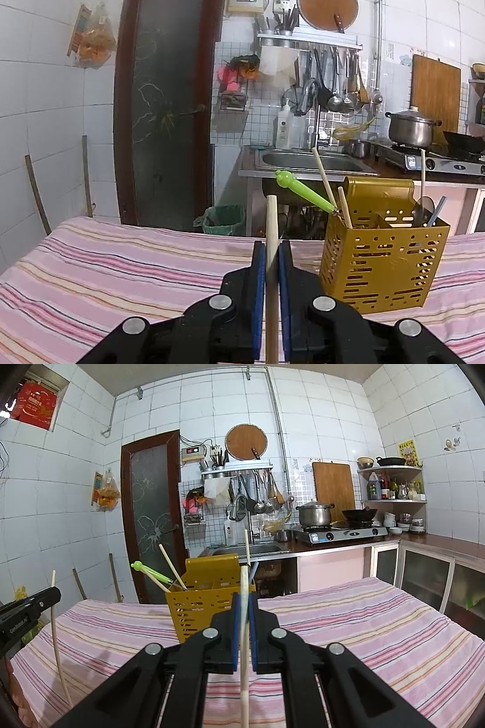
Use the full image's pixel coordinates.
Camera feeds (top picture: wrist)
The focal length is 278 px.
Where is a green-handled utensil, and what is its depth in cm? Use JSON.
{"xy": [307, 192], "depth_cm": 31.2}
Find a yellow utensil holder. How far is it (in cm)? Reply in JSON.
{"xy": [379, 268], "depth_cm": 30.4}
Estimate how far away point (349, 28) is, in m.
1.421
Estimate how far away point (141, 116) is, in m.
1.516
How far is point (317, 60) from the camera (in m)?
1.408
